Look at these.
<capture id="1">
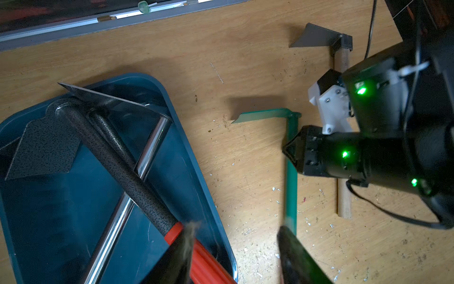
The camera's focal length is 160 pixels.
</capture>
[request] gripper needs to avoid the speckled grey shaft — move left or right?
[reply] right
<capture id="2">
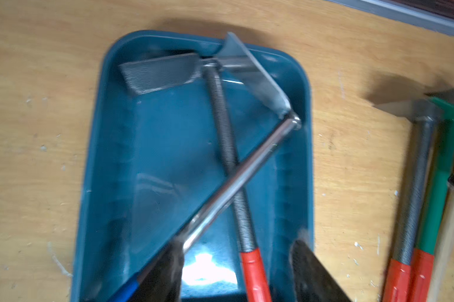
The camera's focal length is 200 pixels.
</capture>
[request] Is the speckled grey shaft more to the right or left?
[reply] right
